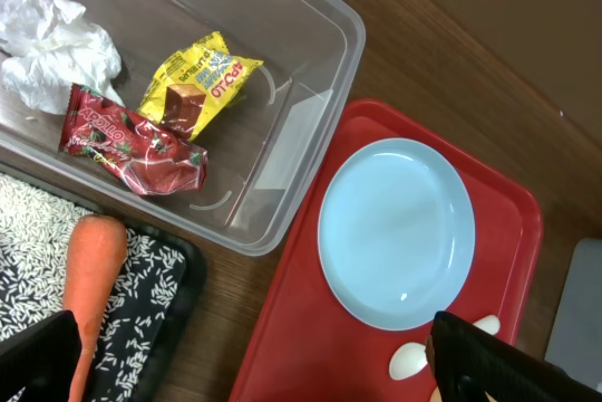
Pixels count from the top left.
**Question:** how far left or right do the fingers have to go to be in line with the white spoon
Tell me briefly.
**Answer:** That's 15.1 centimetres right.

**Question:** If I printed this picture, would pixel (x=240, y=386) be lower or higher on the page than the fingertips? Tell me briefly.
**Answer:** In the picture, pixel (x=240, y=386) appears lower than the fingertips.

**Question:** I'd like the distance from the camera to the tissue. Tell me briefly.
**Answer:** The camera is 24.6 centimetres from the tissue.

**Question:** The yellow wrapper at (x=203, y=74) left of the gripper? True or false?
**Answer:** True

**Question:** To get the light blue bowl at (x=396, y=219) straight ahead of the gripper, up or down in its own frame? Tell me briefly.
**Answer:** The gripper should go down.

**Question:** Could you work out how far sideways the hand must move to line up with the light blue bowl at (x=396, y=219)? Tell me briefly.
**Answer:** Roughly 14.3 centimetres right.

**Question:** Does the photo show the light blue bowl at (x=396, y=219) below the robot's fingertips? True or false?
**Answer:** False.

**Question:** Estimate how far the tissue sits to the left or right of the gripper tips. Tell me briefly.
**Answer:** Best guess: 13.5 centimetres left.

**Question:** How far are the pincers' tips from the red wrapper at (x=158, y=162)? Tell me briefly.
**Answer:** My estimate: 19.0 centimetres.

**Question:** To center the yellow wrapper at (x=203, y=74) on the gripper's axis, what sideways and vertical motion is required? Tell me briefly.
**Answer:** Shift 4.1 centimetres left and 3.8 centimetres up.

